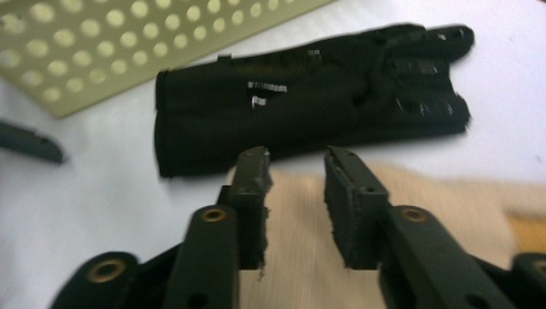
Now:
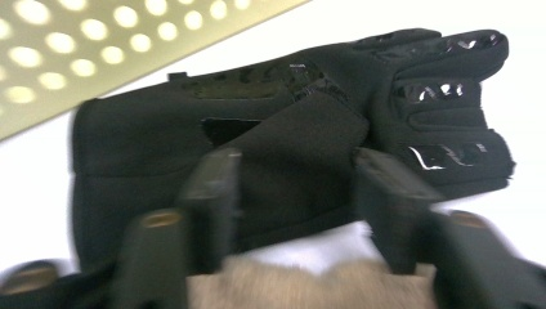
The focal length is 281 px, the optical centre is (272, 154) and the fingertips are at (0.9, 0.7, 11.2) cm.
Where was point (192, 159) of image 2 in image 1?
[236, 109]
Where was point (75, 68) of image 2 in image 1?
[154, 50]
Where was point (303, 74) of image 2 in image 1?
[317, 56]
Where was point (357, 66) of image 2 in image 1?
[358, 50]
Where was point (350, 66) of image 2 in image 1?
[353, 50]
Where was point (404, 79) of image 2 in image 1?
[394, 57]
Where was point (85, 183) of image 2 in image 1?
[164, 117]
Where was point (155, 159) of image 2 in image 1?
[210, 108]
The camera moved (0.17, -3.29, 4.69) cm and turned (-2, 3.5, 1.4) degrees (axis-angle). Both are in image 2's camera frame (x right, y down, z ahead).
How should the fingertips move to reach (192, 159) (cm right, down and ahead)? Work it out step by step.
In image 1: (236, 109)
Lens distortion: small
Without the rotation = (236, 109) rotated by (2, -3.5, -1.4) degrees = (217, 99)
Parallax in y = 99 - 159 = -60 px
Pixels from centre = 99 - 154 = -55 px
Depth = (focal length · move down - pixels from centre · move ahead) / parallax = (281 · (-3.29) - (-55) · 4.69) / (-60) = (-924.49 - (-257.95)) / (-60) = -666.54 / (-60) = 11.1 cm
Right of the camera = (x - centre x) · depth / focal length = (192 - 272) · 11.1 / 281 = -3.2 cm
Down from the camera = (y - centre y) · depth / focal length = (159 - 154) · 11.1 / 281 = 0.2 cm
Offset = (right, down, depth) - fingertips = (-3.2, 0.2, 11.1) - (0.9, 0.7, 11.2) = (-4.1, -0.5, -0.1) cm
Between the fingers? maybe
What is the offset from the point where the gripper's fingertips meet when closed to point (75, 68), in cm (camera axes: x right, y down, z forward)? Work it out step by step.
In image 1: (154, 50)
Lens distortion: small
Without the rotation = (154, 50) rotated by (2, -3.5, -1.4) degrees = (129, 39)
Parallax in x = 129 - 75 = 54 px
Pixels from centre = 129 - 272 = -143 px
Depth = (focal length · move right - pixels from centre · move ahead) / parallax = (281 · 0.17 - (-143) · 4.69) / 54 = (47.77 - (-670.67)) / 54 = 718.44 / 54 = 13.3 cm
Right of the camera = (x - centre x) · depth / focal length = (75 - 272) · 13.3 / 281 = -9.3 cm
Down from the camera = (y - centre y) · depth / focal length = (68 - 154) · 13.3 / 281 = -4.1 cm
Offset = (right, down, depth) - fingertips = (-9.3, -4.1, 13.3) - (0.9, 0.7, 11.2) = (-10.2, -4.8, 2.1) cm
Between the fingers? no
